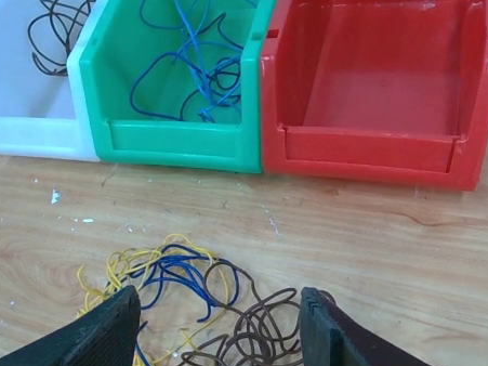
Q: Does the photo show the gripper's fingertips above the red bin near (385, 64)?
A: No.
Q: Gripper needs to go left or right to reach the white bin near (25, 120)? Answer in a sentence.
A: With respect to the fingers, the white bin near (25, 120) is located on the left.
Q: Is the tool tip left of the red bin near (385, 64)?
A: Yes.
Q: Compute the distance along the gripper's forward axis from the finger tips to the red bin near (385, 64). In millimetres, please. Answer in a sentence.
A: The red bin near (385, 64) lies ahead of the gripper tips, along the gripper axis, by 224 mm.
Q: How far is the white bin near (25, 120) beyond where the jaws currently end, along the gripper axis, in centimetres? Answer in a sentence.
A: Counting only the direction the gripper points, the white bin near (25, 120) is ahead of the jaw tips by 20.5 cm.
